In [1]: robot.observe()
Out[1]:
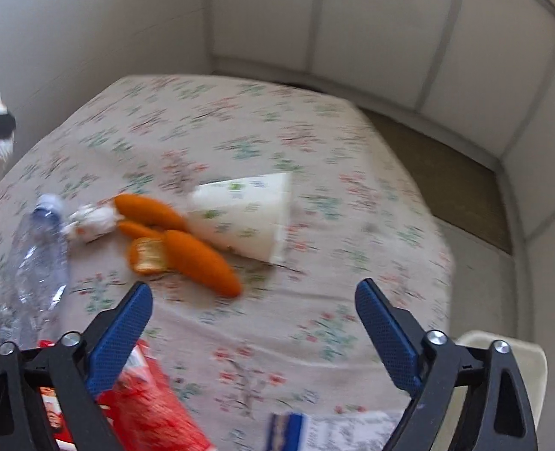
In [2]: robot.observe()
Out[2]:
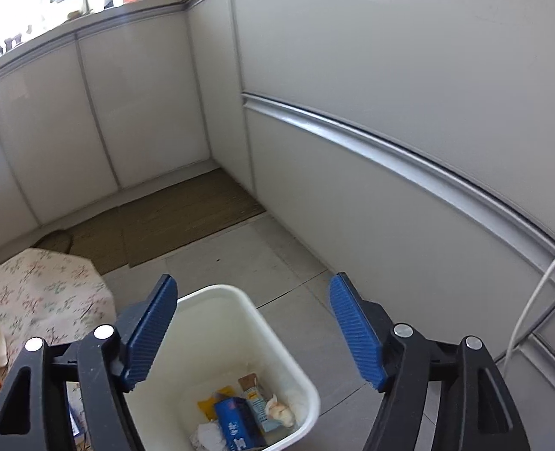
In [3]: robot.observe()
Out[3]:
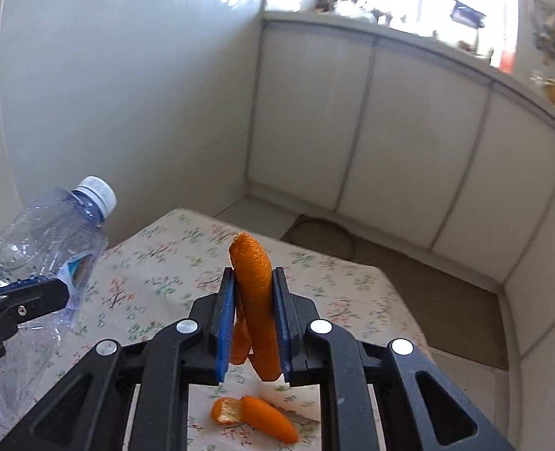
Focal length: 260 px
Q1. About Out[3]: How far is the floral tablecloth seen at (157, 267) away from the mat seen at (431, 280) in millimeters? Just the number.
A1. 911

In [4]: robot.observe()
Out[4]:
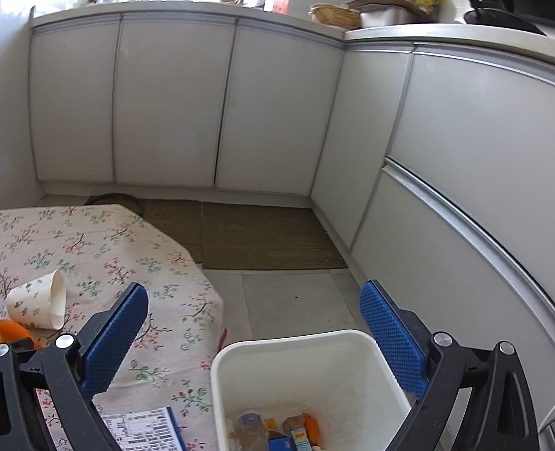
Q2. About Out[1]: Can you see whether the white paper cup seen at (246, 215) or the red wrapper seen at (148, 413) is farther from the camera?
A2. white paper cup

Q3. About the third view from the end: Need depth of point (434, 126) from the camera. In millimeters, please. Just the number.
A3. 241

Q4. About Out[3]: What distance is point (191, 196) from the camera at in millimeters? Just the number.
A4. 810

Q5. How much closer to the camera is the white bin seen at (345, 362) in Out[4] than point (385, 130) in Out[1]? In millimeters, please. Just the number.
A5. 448

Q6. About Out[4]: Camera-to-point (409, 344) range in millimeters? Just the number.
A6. 71

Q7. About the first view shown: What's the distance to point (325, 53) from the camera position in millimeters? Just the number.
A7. 714

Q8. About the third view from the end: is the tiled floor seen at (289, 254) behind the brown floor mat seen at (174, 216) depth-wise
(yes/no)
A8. No

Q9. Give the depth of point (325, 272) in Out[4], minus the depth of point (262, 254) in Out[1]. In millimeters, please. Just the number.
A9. 632

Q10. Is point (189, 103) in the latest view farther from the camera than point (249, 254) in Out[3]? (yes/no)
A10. Yes

